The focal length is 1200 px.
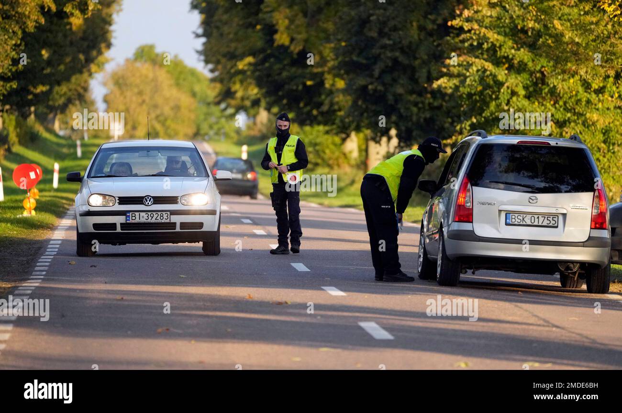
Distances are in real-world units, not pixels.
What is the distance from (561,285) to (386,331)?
5.41m

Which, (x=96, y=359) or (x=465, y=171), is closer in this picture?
(x=96, y=359)

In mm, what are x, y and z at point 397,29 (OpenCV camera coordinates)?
(2814, -5768, 39031)

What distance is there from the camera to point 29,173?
80.9 feet

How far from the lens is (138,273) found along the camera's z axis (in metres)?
14.2

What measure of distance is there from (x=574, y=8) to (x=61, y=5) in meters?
16.4

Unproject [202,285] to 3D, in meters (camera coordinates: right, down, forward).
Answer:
(-1.16, 0.85, 12.88)

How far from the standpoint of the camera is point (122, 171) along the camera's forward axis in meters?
17.3

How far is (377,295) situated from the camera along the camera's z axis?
12461 mm

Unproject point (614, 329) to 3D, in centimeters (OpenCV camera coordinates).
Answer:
(267, 108, 1054)

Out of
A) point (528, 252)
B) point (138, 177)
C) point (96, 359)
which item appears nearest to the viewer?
point (96, 359)

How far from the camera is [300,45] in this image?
1836 inches

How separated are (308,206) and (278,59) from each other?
1499 cm

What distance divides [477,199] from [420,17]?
27.3 metres

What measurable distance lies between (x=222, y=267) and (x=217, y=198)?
193 centimetres

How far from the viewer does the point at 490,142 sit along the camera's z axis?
13.1 m

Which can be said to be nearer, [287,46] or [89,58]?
[287,46]

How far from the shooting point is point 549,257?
12.7 metres

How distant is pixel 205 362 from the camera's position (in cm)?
812

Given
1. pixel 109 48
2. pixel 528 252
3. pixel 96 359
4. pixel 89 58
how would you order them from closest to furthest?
pixel 96 359 → pixel 528 252 → pixel 89 58 → pixel 109 48

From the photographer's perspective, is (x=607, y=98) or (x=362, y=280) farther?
(x=607, y=98)

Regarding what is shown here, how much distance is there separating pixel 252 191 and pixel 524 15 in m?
16.0

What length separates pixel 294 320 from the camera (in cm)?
1030
